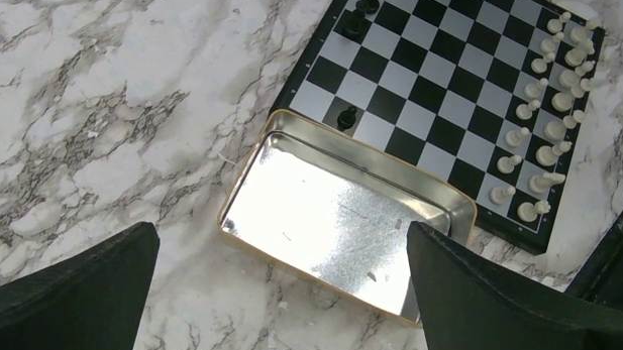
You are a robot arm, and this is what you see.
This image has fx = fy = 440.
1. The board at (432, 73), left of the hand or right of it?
Right.
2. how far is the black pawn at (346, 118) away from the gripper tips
26.5 centimeters.
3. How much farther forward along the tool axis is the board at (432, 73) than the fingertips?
27.7 centimeters.
